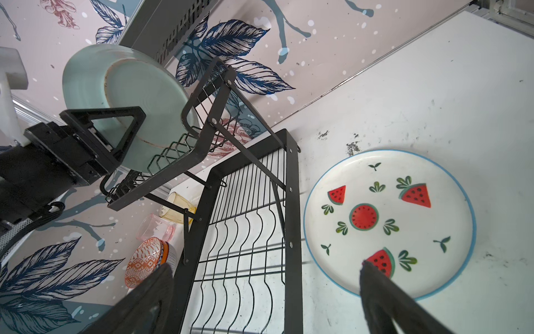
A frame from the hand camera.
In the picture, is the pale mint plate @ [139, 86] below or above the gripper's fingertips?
Above.
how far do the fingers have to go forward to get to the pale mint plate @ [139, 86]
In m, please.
Approx. 0.239 m.
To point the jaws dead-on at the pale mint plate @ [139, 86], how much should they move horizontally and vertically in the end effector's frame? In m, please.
Left by 0.186 m, up by 0.059 m.
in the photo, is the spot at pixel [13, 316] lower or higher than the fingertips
Lower.
